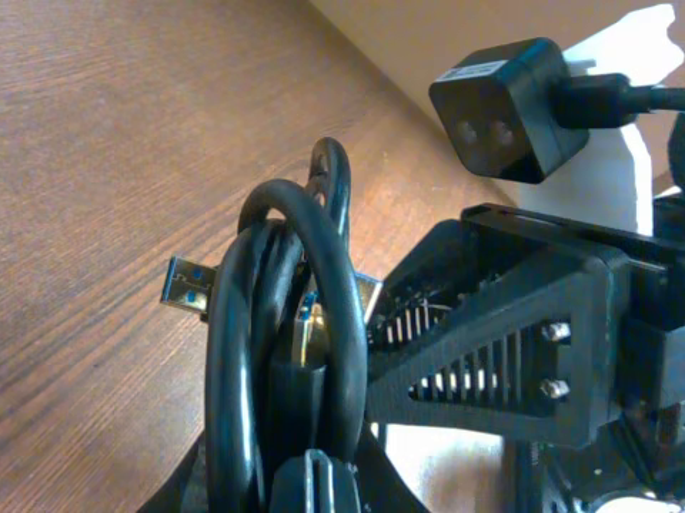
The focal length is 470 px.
Comparing the spot at pixel x=406, y=453 and the spot at pixel x=169, y=382, the more distant object is the spot at pixel x=406, y=453.
In camera coordinates, the spot at pixel x=443, y=204 has a depth of 26.3in.
The difference in camera distance, the spot at pixel x=387, y=27 minus the spot at pixel x=407, y=193, is 7.4in.
Judging by eye, the spot at pixel x=574, y=436 is 6.0in from the camera.
The distance between the camera and the spot at pixel x=197, y=342 comes out to 11.3in.
The distance from the spot at pixel x=574, y=436 to the spot at pixel x=169, y=382 is 8.1in.
Taking depth into account, the spot at pixel x=406, y=453 and the spot at pixel x=197, y=342 are 7.1in apart.
